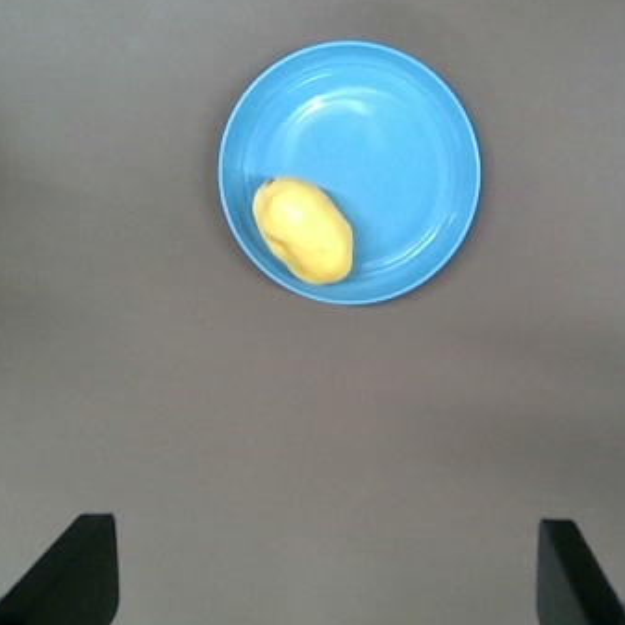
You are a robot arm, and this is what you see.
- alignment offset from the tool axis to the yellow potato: left: 40 mm, then up: 50 mm
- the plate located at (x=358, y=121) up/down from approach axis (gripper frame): up: 131 mm
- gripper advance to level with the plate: 412 mm
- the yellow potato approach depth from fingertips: 362 mm
